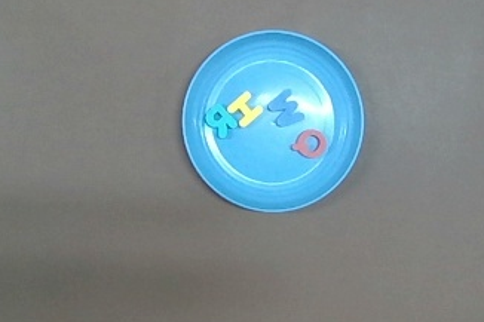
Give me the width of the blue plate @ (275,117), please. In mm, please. The true width of the blue plate @ (275,117) is 196 mm.
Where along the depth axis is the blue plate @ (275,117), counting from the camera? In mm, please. The depth of the blue plate @ (275,117) is 643 mm.
